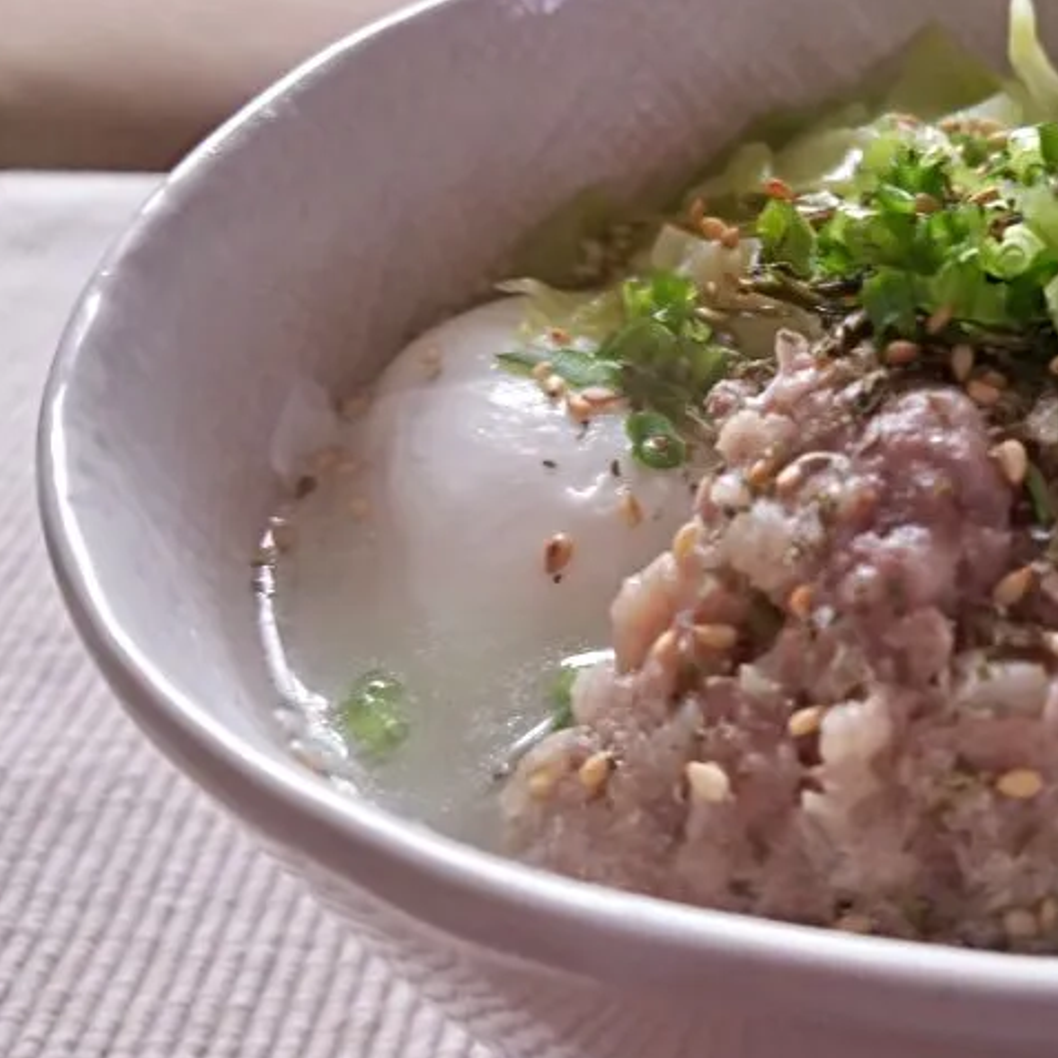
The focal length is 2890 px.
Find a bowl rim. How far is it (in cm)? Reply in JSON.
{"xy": [823, 952], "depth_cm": 19.1}
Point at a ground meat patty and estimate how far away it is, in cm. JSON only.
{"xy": [872, 675], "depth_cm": 22.7}
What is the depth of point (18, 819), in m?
0.284
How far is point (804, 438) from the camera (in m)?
0.241
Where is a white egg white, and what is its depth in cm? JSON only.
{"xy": [464, 555], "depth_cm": 27.5}
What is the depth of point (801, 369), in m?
0.247
